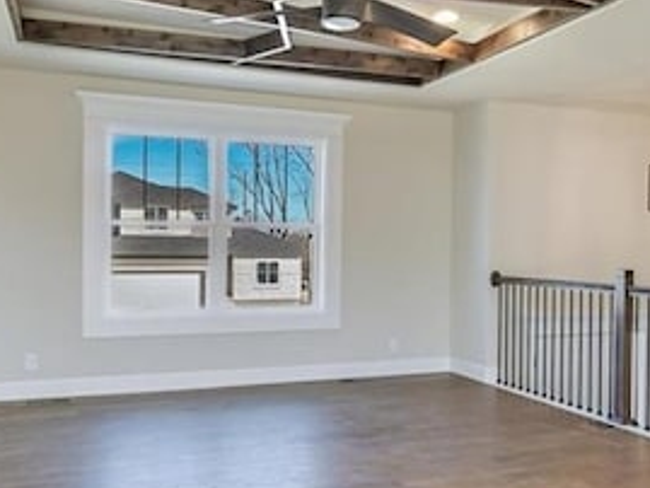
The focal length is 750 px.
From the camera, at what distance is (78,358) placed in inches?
229

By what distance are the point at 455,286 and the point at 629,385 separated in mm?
2242

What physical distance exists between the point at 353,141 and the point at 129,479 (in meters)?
3.73

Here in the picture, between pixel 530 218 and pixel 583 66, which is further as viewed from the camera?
pixel 530 218

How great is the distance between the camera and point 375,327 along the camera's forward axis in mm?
6682

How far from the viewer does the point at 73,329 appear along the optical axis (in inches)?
228

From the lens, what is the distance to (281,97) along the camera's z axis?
20.5ft

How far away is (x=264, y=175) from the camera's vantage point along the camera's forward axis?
6.48m

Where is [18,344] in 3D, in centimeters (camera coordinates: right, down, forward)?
(-229, 76, 567)

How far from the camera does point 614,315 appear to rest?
16.4 feet

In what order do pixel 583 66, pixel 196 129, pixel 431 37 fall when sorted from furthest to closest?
pixel 196 129 → pixel 583 66 → pixel 431 37

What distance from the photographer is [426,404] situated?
216 inches

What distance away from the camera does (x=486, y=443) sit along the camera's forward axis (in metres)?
4.45

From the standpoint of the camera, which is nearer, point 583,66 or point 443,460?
point 443,460

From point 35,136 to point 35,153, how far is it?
0.13 meters

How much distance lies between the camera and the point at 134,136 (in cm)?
605

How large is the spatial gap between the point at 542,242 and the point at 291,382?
8.30 feet

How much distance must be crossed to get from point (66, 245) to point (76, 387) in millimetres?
1100

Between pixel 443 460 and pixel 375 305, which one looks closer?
pixel 443 460

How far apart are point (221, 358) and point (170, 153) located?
1742 mm

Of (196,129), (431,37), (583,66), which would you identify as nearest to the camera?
(431,37)

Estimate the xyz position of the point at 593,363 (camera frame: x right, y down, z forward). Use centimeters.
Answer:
(234, 105, 638)

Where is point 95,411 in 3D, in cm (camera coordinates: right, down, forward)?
(-159, 117, 522)
